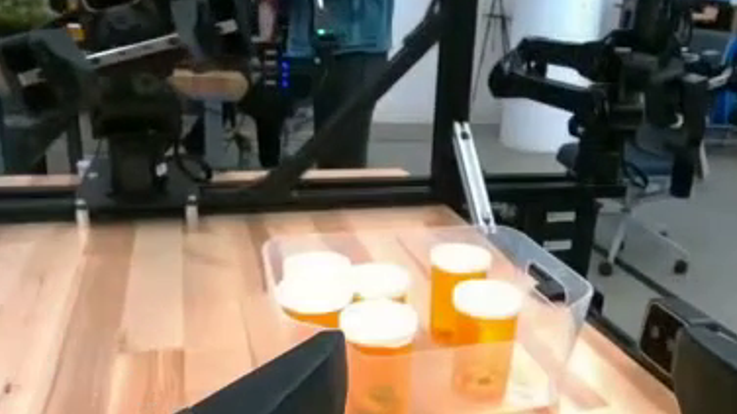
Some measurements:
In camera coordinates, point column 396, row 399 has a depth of 37.8 cm.
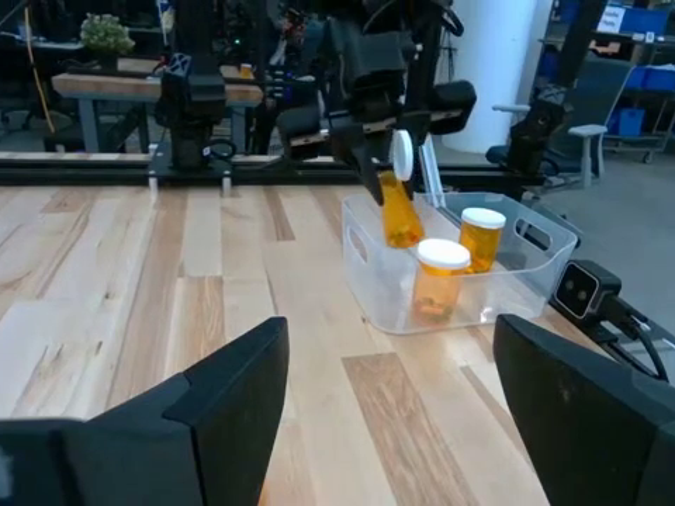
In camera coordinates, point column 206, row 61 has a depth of 64.7 cm.
